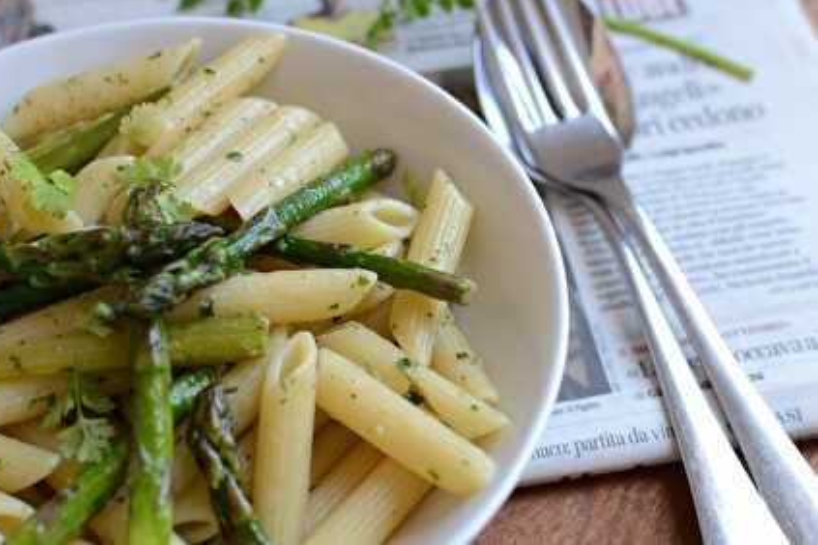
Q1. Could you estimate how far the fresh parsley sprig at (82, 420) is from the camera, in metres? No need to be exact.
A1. roughly 0.38m

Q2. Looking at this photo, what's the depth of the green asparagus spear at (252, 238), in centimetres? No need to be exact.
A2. roughly 41cm

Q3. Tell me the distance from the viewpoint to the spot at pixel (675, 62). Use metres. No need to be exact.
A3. roughly 0.54m

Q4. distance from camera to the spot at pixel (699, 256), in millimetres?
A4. roughly 482mm

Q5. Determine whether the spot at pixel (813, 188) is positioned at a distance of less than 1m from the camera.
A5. yep

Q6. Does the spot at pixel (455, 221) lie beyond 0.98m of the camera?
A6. nope

